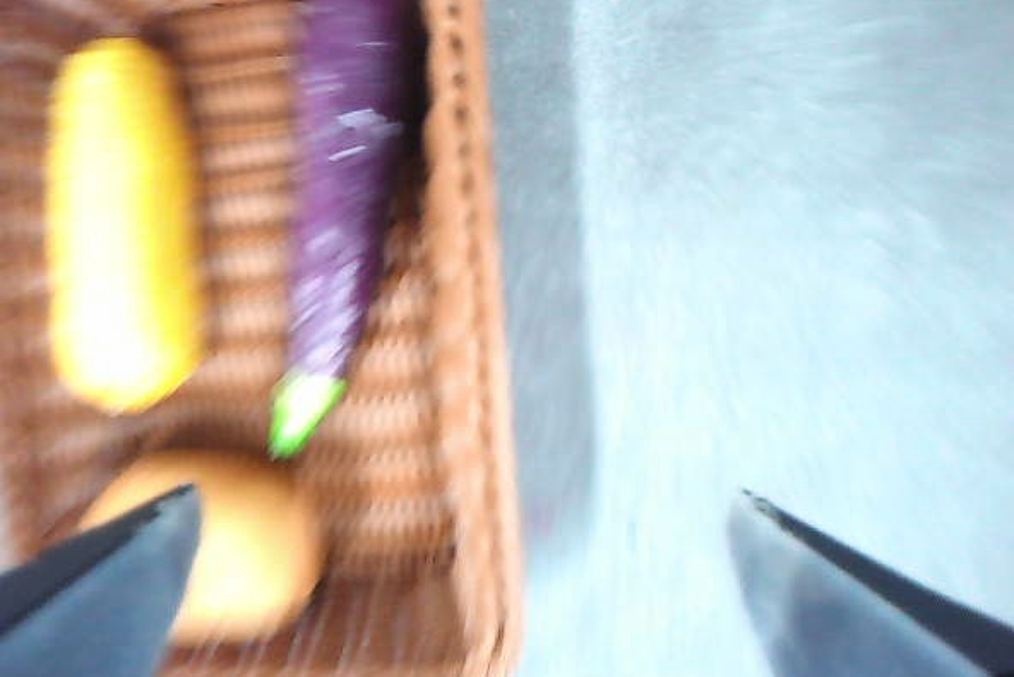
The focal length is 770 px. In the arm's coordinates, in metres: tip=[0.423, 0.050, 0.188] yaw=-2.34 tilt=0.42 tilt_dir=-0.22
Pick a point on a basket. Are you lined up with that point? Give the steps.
Basket: at (475, 377)
Spot straight below the gripper: (571, 417)
Gap right in the image ≈ -0.026 m
Gap up in the image ≈ 0.017 m
Image right, in the arm's axes = (cos(yaw), sin(yaw)) = (cos(-2.34), sin(-2.34)) = (-0.696, -0.718)
Image up, in the arm's axes = (-sin(yaw), cos(yaw)) = (0.718, -0.696)
Move = gap right * image right + gap up * image up = -0.026 * (-0.696, -0.718) + 0.017 * (0.718, -0.696) = (0.030, 0.007) m
New position = tip + move = (0.423, 0.050) + (0.030, 0.007) = (0.453, 0.057) m
Length of the move = sqrt(0.030^2 + 0.007^2) = 0.031 m
Lined up (within 0.02 m)? 0.031 >= 0.02, so no
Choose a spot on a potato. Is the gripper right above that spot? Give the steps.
Potato: at (228, 539)
Spot straight below the gripper: (571, 417)
Gap right in the image ≈ -0.112 m
Gap up in the image ≈ -0.041 m
Image right, in the arm's axes = (cos(yaw), sin(yaw)) = (cos(-2.34), sin(-2.34)) = (-0.696, -0.718)
Image up, in the arm's axes = (-sin(yaw), cos(yaw)) = (0.718, -0.696)
Move = gap right * image right + gap up * image up = -0.112 * (-0.696, -0.718) + (-0.041) * (0.718, -0.696) = (0.049, 0.109) m
New position = tip + move = (0.423, 0.050) + (0.049, 0.109) = (0.472, 0.159) m
Length of the move = sqrt(0.049^2 + 0.109^2) = 0.120 m
Lined up (within 0.02 m)? 0.120 >= 0.02, so no
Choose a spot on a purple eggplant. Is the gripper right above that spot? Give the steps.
Purple eggplant: at (348, 153)
Spot straight below the gripper: (571, 417)
Gap right in the image ≈ -0.072 m
Gap up in the image ≈ 0.092 m
Image right, in the arm's axes = (cos(yaw), sin(yaw)) = (cos(-2.34), sin(-2.34)) = (-0.696, -0.718)
Image up, in the arm's axes = (-sin(yaw), cos(yaw)) = (0.718, -0.696)
Move = gap right * image right + gap up * image up = -0.072 * (-0.696, -0.718) + 0.092 * (0.718, -0.696) = (0.116, -0.012) m
New position = tip + move = (0.423, 0.050) + (0.116, -0.012) = (0.539, 0.038) m
Length of the move = sqrt(0.116^2 + (-0.012)^2) = 0.117 m
Lined up (within 0.02 m)? 0.117 >= 0.02, so no
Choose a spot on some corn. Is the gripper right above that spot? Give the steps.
Corn: at (120, 223)
Spot straight below the gripper: (571, 417)
Gap right in the image ≈ -0.153 m
Gap up in the image ≈ 0.068 m
Image right, in the arm's axes = (cos(yaw), sin(yaw)) = (cos(-2.34), sin(-2.34)) = (-0.696, -0.718)
Image up, in the arm's axes = (-sin(yaw), cos(yaw)) = (0.718, -0.696)
Move = gap right * image right + gap up * image up = -0.153 * (-0.696, -0.718) + 0.068 * (0.718, -0.696) = (0.155, 0.063) m
New position = tip + move = (0.423, 0.050) + (0.155, 0.063) = (0.578, 0.113) m
Length of the move = sqrt(0.155^2 + 0.063^2) = 0.167 m
Lined up (within 0.02 m)? 0.167 >= 0.02, so no
